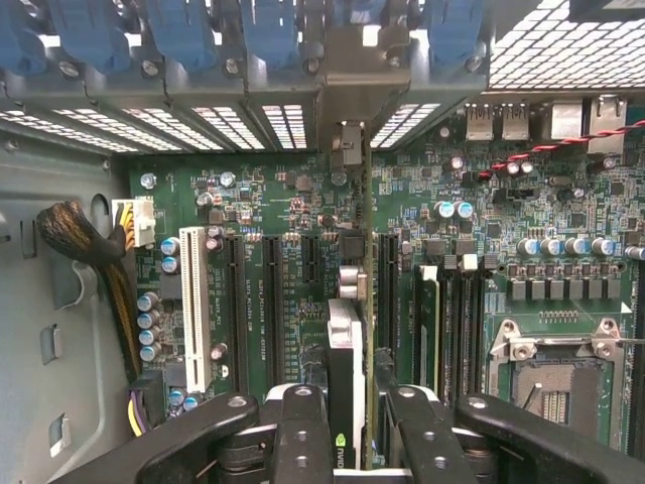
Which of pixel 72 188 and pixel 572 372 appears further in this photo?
pixel 572 372

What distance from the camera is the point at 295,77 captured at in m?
0.100

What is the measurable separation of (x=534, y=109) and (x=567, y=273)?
9.0 centimetres

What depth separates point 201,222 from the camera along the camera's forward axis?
0.692ft

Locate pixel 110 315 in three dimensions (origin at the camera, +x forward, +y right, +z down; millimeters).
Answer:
(201, -108, 35)

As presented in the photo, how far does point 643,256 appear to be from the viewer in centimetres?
21.1

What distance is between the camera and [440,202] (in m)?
0.208

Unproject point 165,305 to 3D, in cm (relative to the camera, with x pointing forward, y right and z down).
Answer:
(21.4, -8.4, 3.1)

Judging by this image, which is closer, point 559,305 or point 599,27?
point 599,27

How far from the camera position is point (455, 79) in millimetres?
101

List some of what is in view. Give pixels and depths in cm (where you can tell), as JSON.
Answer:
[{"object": "motherboard", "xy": [252, 211], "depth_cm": 21.1}, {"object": "gpu", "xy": [346, 342]}, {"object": "blue clips", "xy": [182, 30], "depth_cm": 8.5}]

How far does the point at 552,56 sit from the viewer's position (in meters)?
0.135

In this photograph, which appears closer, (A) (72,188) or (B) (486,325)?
(A) (72,188)

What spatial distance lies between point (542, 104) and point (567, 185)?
0.051 metres

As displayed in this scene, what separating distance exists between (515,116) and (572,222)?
2.67 inches

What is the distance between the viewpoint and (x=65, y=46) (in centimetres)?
8.8

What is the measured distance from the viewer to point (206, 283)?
8.32 inches

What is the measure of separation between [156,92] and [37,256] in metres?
0.094
